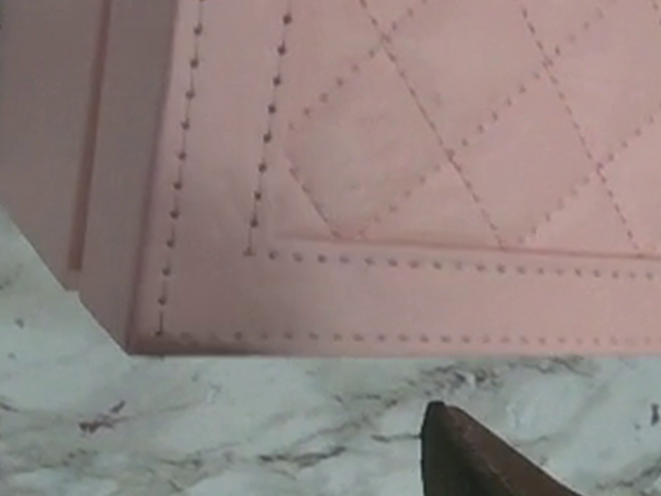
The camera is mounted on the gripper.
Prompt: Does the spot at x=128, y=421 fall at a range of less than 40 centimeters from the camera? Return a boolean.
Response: true

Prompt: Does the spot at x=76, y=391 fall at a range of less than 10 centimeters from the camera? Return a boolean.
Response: false

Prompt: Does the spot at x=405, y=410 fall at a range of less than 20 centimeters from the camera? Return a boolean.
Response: false

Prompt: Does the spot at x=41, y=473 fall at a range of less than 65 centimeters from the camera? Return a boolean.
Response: true

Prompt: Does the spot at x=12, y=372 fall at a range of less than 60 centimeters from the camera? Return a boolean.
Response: true

